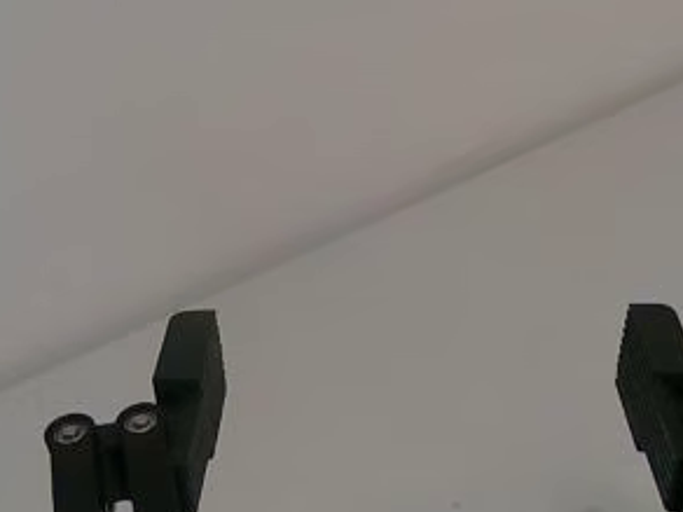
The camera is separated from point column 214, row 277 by 47.8 centimeters.
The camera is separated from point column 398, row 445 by 33.1 centimeters.
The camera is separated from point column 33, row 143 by 40.7 centimeters.
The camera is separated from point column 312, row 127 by 46.1 centimeters.
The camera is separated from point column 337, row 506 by 31.3 centimeters.
